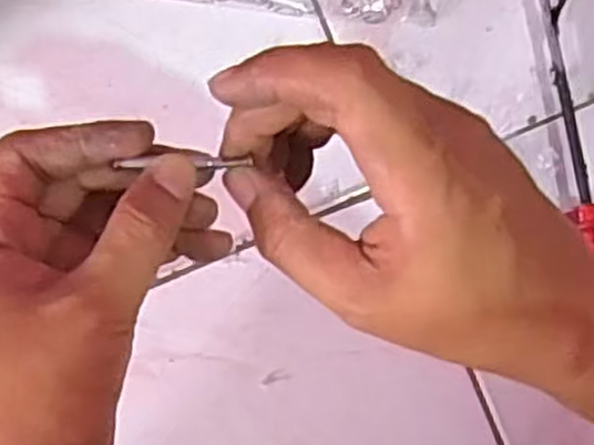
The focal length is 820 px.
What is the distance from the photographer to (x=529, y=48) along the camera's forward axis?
0.52m

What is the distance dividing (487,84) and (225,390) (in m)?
0.24

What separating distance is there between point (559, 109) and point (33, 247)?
0.36 metres

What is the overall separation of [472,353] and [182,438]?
250 mm

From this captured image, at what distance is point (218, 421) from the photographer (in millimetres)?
482

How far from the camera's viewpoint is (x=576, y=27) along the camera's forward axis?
1.733ft

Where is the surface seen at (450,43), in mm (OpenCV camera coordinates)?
(90, -108, 512)

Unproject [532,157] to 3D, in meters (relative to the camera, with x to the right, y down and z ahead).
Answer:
(0.137, -0.039, 0.512)

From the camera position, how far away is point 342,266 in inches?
10.58

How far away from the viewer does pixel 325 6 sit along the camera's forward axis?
49.7cm

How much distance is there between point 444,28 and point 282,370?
228 mm

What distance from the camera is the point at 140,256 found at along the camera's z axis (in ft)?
0.82

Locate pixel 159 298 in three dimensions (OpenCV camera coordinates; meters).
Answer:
(-0.082, 0.044, 0.473)

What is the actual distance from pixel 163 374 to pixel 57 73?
0.19 m

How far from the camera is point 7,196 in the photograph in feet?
0.84

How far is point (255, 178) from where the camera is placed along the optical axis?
0.28 meters

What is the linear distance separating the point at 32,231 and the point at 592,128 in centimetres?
37.9

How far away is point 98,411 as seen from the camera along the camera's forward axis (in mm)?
239
